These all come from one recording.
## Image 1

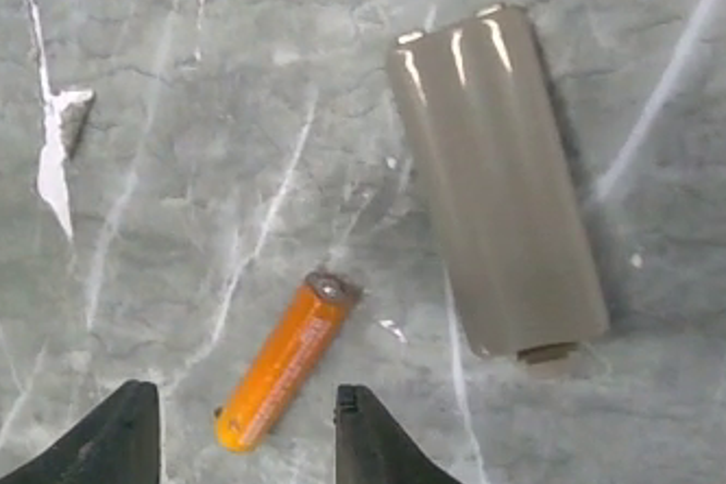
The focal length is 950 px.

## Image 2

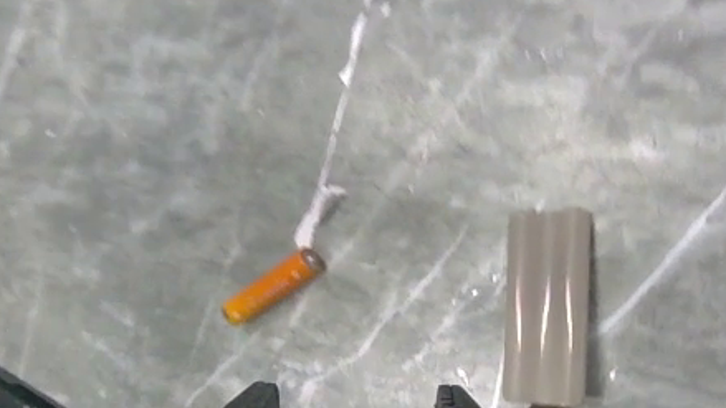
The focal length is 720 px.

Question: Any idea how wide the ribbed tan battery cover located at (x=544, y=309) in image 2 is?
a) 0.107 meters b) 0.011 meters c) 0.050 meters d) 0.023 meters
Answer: d)

